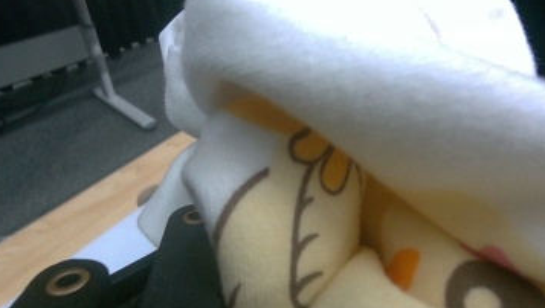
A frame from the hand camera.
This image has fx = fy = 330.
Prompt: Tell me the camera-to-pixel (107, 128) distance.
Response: 5.0 ft

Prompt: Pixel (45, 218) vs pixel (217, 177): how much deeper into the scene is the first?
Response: 1.0 ft

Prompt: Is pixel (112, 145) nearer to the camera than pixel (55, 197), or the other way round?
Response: pixel (55, 197)

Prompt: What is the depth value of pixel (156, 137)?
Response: 4.9 ft

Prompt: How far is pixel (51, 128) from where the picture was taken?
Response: 4.9 ft

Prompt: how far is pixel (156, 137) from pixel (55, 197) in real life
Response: 1.5 ft

